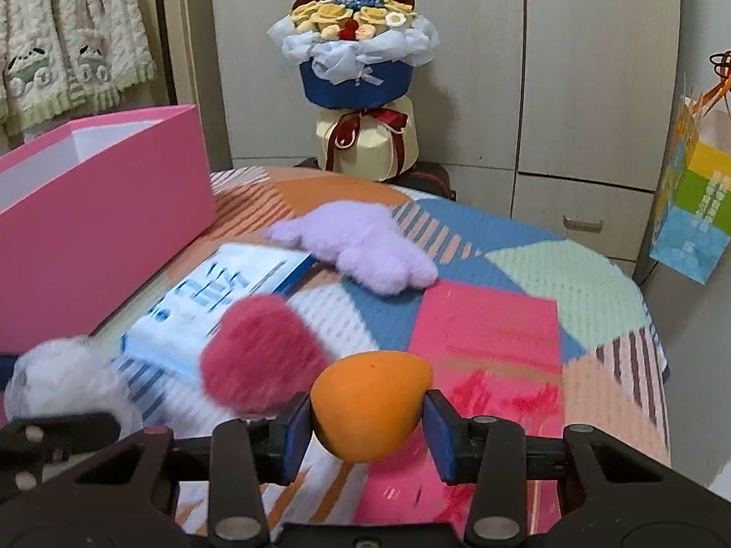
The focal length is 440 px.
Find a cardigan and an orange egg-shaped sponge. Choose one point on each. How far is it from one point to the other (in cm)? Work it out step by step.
Cardigan: at (51, 30), depth ≈ 69.5 cm
Orange egg-shaped sponge: at (367, 398), depth ≈ 13.3 cm
Difference in the image plane ≈ 102.4 cm
Depth difference = 69.5 − 13.3 = 56.2 cm
Straight-line distance = √(difference in the image plane² + depth difference²) = √(102.4² + 56.2²) = 116.8 cm
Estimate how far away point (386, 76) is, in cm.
64.5
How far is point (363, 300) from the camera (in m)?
0.280
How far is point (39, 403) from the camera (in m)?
0.131
